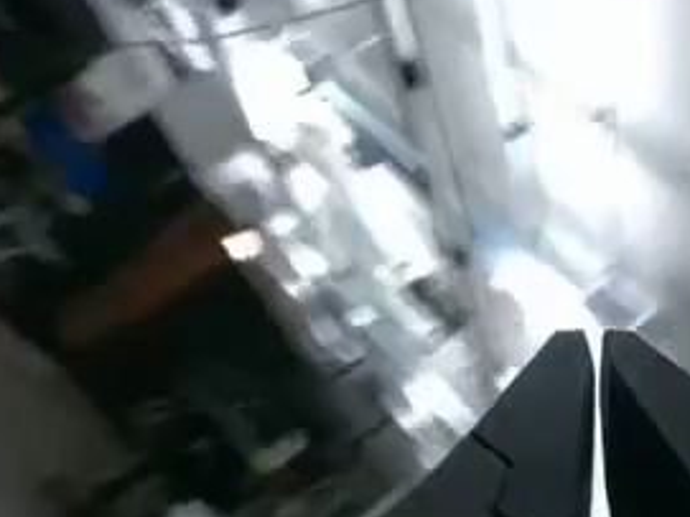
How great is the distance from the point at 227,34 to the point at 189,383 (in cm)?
204.9

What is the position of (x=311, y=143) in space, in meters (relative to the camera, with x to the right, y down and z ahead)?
(-0.129, -0.506, 3.724)

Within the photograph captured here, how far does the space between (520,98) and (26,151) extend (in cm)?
178.0

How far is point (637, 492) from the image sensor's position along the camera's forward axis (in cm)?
7.9

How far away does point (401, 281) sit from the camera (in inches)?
152.06

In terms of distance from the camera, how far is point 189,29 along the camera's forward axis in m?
3.328

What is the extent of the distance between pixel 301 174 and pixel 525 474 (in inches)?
150.62

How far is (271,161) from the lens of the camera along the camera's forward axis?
12.579 feet

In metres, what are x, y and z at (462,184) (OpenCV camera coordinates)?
(0.444, -0.277, 3.083)

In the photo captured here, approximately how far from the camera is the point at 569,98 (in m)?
2.273

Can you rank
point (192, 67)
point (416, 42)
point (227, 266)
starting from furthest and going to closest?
point (227, 266)
point (192, 67)
point (416, 42)

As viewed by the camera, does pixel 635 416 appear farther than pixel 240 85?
No

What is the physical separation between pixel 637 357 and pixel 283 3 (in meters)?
3.277

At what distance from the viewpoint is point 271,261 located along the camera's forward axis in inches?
171.49

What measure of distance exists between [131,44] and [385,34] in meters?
1.043

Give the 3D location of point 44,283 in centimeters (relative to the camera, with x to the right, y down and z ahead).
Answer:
(-144.0, 11.8, 446.9)

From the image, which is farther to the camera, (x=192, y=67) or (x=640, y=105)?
(x=192, y=67)

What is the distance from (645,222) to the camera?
2329 mm

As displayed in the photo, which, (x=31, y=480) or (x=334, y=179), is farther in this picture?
(x=31, y=480)

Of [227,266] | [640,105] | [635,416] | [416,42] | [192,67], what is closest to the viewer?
[635,416]

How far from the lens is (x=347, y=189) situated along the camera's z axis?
3712 millimetres

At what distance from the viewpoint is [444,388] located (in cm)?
405.4

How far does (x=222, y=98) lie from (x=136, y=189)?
981 millimetres
